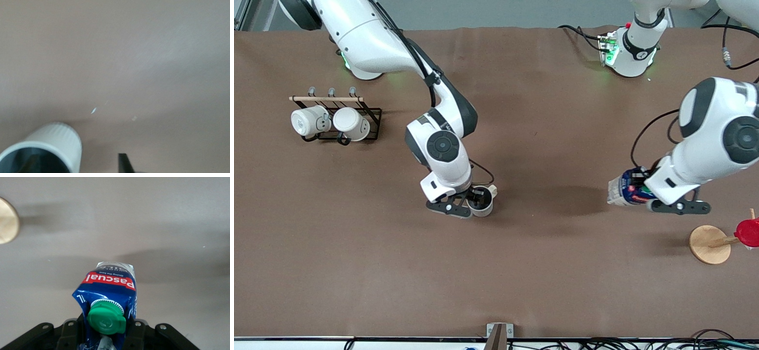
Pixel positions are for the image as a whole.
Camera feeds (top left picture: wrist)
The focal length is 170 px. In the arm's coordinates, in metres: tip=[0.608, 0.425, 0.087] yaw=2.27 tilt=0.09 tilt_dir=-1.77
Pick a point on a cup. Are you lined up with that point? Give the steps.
Cup: at (58, 145)
Where the gripper would land: (86, 134)
Error right in the image ≈ -0.020 m
Error up in the image ≈ 0.013 m (measured in the arm's xy plane; from this camera angle, the point appears below the landing spot)
Image right, in the arm's axes = (cos(yaw), sin(yaw)) = (cos(2.27), sin(2.27)) = (-0.644, 0.765)
Image up, in the arm's axes = (-sin(yaw), cos(yaw)) = (-0.765, -0.644)
Move = error right * image right + error up * image up = -0.020 * (-0.644, 0.765) + 0.013 * (-0.765, -0.644) = (0.003, -0.024) m
New position = tip + move = (0.608, 0.425) + (0.003, -0.024) = (0.611, 0.401) m
Length of the move = sqrt(0.003^2 + (-0.024)^2) = 0.024 m
Lined up (within 0.02 m)? 0.024 >= 0.02, so no
